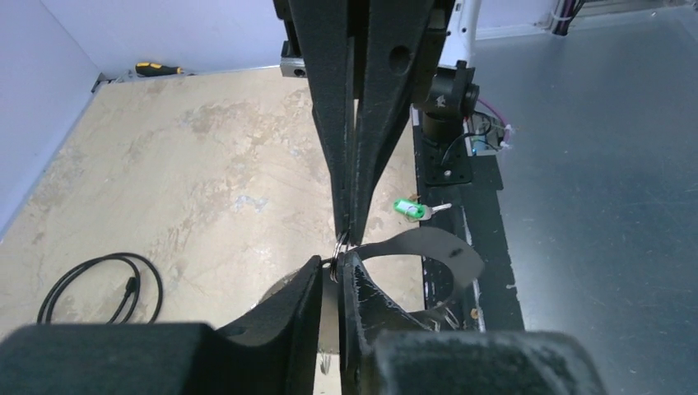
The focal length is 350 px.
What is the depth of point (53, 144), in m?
0.728
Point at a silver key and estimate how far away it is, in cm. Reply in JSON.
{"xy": [432, 210], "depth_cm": 51.5}
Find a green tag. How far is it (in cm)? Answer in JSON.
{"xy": [406, 206], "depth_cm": 52.6}
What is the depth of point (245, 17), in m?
0.733
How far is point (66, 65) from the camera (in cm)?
77.2
